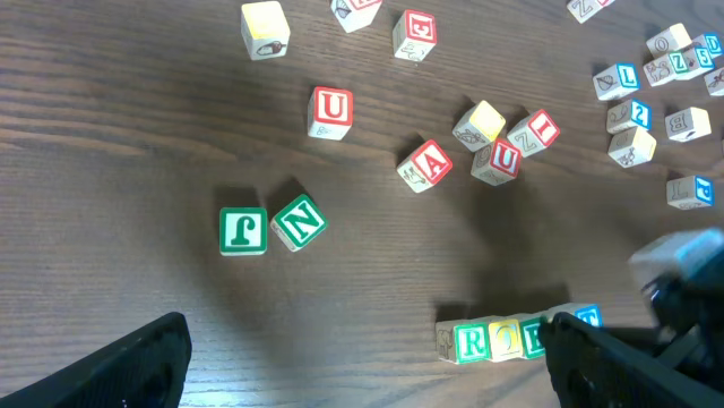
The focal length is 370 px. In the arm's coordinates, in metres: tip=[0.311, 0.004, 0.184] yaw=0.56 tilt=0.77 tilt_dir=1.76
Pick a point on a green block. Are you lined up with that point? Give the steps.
Green block: pixel (242, 221)
Spot straight below the gripper: (277, 309)
Error right in the picture ≈ -0.031 m
Error up in the picture ≈ 0.058 m
Picture right, in the arm's axes = (cos(yaw), sin(yaw)) = (cos(0.56), sin(0.56)) = (0.847, 0.531)
Picture up, in the arm's axes = (-sin(yaw), cos(yaw)) = (-0.531, 0.847)
Move = error right × picture right + error up × picture up = -0.031 × (0.847, 0.531) + 0.058 × (-0.531, 0.847) = (-0.057, 0.033) m
New position = tip + move = (0.311, 0.004) + (-0.057, 0.033) = (0.254, 0.037) m
Length of the move = √((-0.057)² + 0.033²) = 0.066 m
Lined up (within 0.02 m)? 0.066 ≥ 0.02, so no
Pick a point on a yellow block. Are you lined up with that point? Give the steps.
Yellow block: pixel (265, 18)
Spot straight below the gripper: (277, 309)
Error right in the picture ≈ -0.028 m
Error up in the picture ≈ 0.217 m
Picture right, in the arm's axes = (cos(yaw), sin(yaw)) = (cos(0.56), sin(0.56)) = (0.847, 0.531)
Picture up, in the arm's axes = (-sin(yaw), cos(yaw)) = (-0.531, 0.847)
Move = error right × picture right + error up × picture up = -0.028 × (0.847, 0.531) + 0.217 × (-0.531, 0.847) = (-0.139, 0.169) m
New position = tip + move = (0.311, 0.004) + (-0.139, 0.169) = (0.172, 0.173) m
Length of the move = √((-0.139)² + 0.169²) = 0.219 m
Lined up (within 0.02 m)? 0.219 ≥ 0.02, so no
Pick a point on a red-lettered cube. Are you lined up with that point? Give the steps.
Red-lettered cube: pixel (330, 112)
Spot straight below the gripper: (277, 309)
Error right in the picture ≈ 0.028 m
Error up in the picture ≈ 0.148 m
Picture right, in the arm's axes = (cos(yaw), sin(yaw)) = (cos(0.56), sin(0.56)) = (0.847, 0.531)
Picture up, in the arm's axes = (-sin(yaw), cos(yaw)) = (-0.531, 0.847)
Move = error right × picture right + error up × picture up = 0.028 × (0.847, 0.531) + 0.148 × (-0.531, 0.847) = (-0.055, 0.140) m
New position = tip + move = (0.311, 0.004) + (-0.055, 0.140) = (0.256, 0.144) m
Length of the move = √((-0.055)² + 0.140²) = 0.150 m
Lined up (within 0.02 m)? 0.150 ≥ 0.02, so no
